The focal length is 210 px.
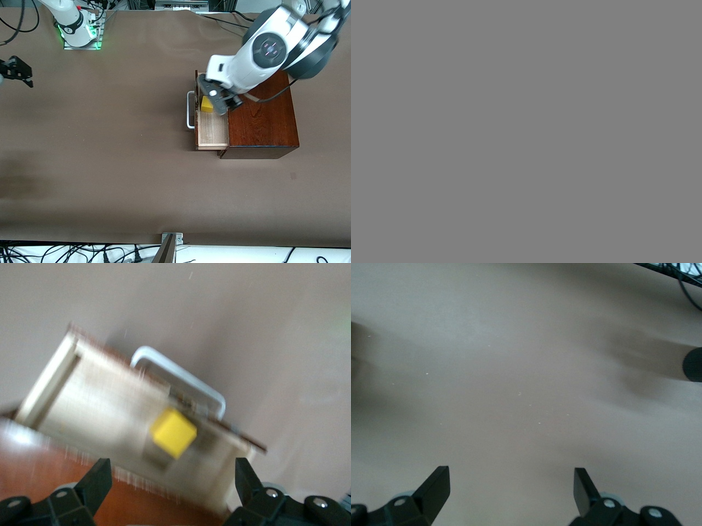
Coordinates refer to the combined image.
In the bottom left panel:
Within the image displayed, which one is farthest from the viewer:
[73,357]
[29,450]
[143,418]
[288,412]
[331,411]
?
[331,411]

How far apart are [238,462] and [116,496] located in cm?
17.4

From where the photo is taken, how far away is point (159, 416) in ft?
1.15

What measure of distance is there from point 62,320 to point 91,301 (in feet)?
0.22

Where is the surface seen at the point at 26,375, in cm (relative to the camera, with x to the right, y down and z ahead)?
(-28.2, -4.1, 39.5)

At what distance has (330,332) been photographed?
573mm

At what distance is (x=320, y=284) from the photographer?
547 mm

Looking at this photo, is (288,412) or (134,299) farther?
(288,412)

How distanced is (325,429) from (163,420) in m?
0.53

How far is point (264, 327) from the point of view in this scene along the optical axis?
51.8cm

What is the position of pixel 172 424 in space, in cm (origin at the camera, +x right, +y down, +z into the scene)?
(-0.8, 4.1, 32.2)

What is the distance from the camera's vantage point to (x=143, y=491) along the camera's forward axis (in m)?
0.26

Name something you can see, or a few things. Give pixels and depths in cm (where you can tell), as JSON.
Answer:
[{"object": "tray", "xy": [98, 405]}, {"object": "block", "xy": [174, 432], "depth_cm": 32.4}]

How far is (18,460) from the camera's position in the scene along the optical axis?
0.22 m

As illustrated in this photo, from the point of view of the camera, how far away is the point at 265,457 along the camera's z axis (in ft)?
1.84

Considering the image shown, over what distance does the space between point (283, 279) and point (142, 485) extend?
562 mm

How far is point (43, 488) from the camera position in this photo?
229 millimetres

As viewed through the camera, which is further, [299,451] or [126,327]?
[299,451]
